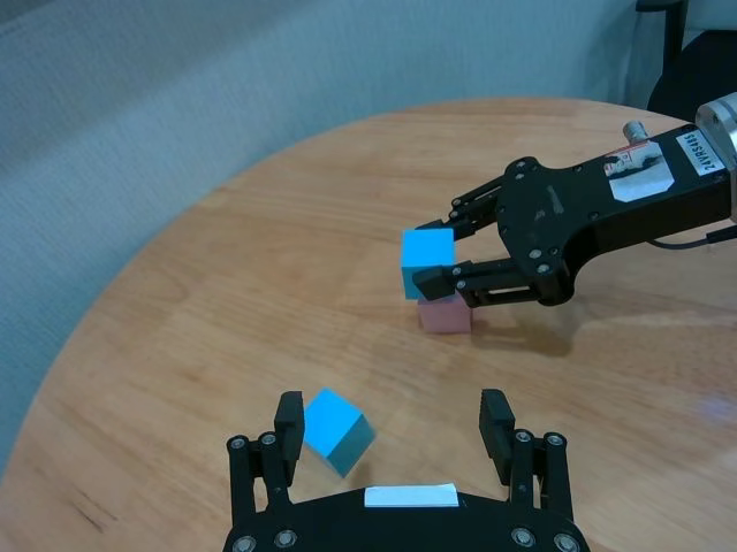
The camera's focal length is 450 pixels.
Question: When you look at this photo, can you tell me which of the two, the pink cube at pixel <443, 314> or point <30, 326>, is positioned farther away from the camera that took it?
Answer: point <30, 326>

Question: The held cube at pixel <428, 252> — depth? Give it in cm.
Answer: 25.6cm

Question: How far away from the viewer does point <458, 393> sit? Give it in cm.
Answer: 26.5cm

